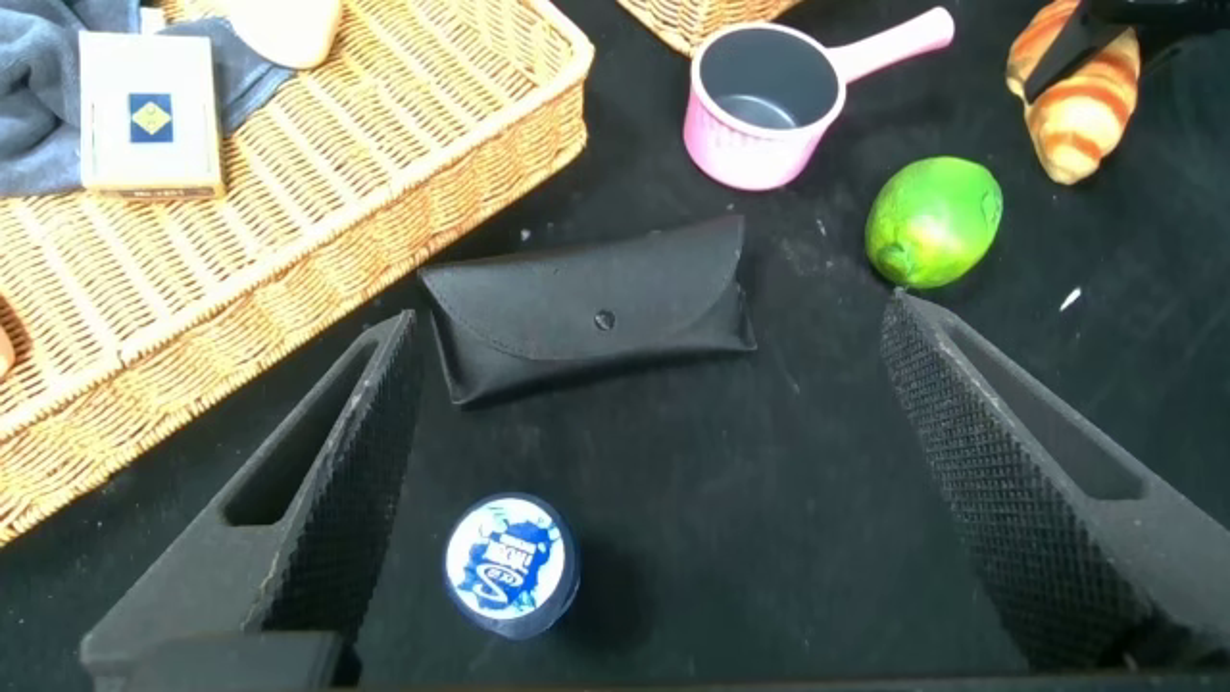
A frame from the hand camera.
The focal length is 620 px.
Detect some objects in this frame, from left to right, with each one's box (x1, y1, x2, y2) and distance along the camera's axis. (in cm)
1. wicker basket: [0, 0, 592, 544]; 38.4 cm
2. black leather glasses case: [421, 215, 755, 404]; 30.8 cm
3. blue and white jar: [444, 494, 580, 640]; 21.5 cm
4. pink saucepan: [684, 8, 955, 190]; 40.0 cm
5. green mango: [867, 158, 1003, 288]; 31.6 cm
6. croissant: [1007, 0, 1142, 185]; 37.9 cm

